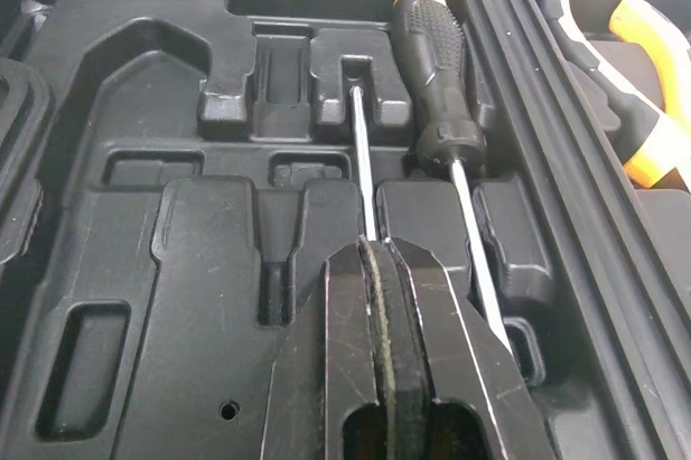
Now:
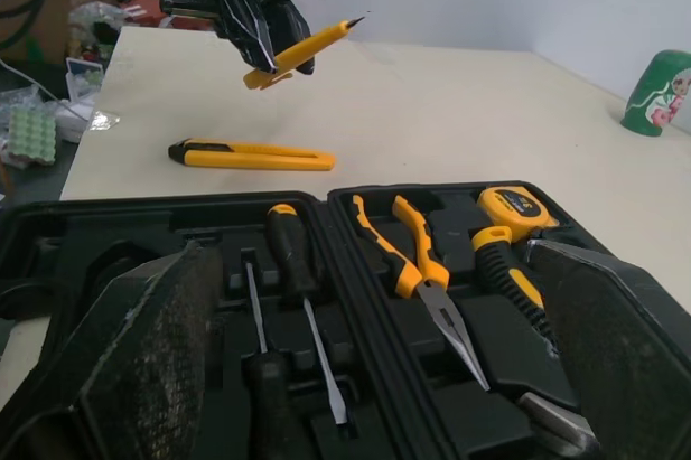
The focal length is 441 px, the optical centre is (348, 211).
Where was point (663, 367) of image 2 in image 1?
on the gripper
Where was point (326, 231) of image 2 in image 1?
[502, 39]
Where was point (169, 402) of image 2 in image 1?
on the gripper
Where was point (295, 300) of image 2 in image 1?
[436, 160]
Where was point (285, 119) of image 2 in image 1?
out of view
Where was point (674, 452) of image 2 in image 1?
on the gripper
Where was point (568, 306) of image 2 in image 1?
on the gripper
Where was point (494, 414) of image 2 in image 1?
out of view
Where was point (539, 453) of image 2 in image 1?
out of view
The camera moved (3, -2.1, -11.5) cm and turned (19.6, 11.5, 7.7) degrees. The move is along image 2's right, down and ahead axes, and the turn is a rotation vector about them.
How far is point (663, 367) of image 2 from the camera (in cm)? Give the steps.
Match in image 1: it moves with the camera, so can't triangulate
Depth by eye ≈ 5.9 cm
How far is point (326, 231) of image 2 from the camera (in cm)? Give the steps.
Match in image 1: (502, 39)
Lens distortion: small
Corrected for the turn = (502, 39) rotated by (-19.6, -11.5, -7.7) degrees = (388, 190)
Parallax in x = 388 - 326 = 62 px
Pixels from centre = 388 - 348 = 40 px
Depth = (focal length * move right - pixels from centre * move ahead) / parallax = (441 * 3 - 40 * (-11.5)) / 62 = (1323 - (-460)) / 62 = 1783 / 62 = 28.8 cm
